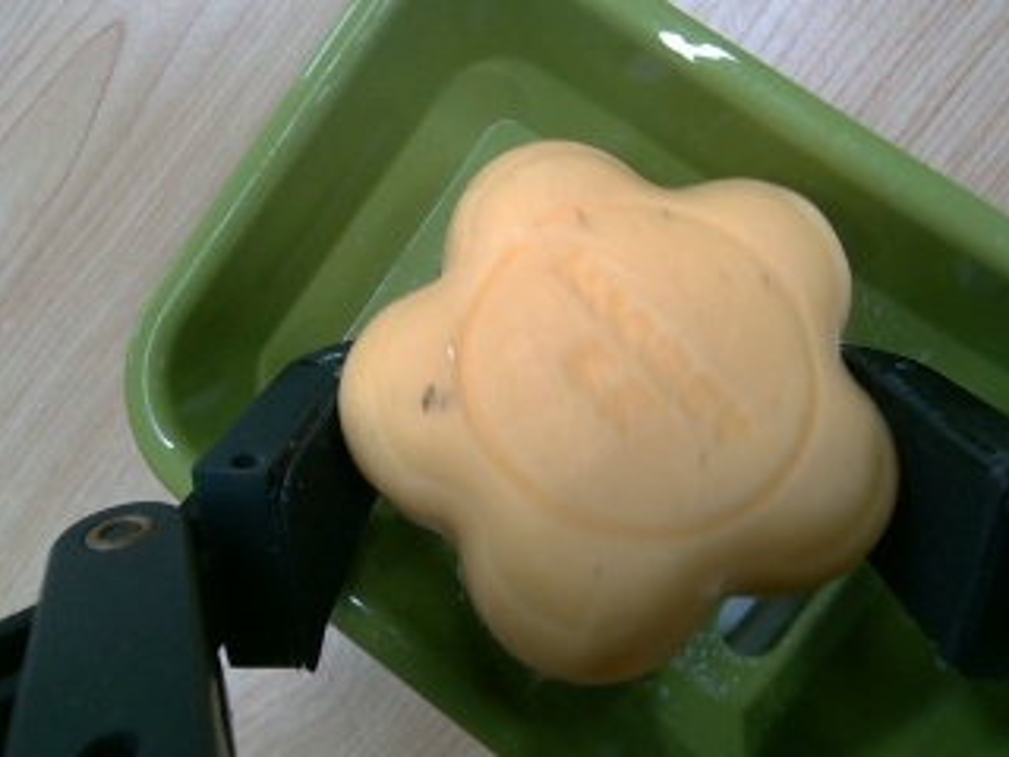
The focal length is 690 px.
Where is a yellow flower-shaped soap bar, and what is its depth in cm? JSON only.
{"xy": [610, 417], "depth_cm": 6.1}
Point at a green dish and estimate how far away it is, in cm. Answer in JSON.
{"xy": [443, 80], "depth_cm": 10.0}
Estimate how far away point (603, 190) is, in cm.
6.9
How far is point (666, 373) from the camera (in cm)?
6.2
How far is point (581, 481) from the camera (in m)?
0.061
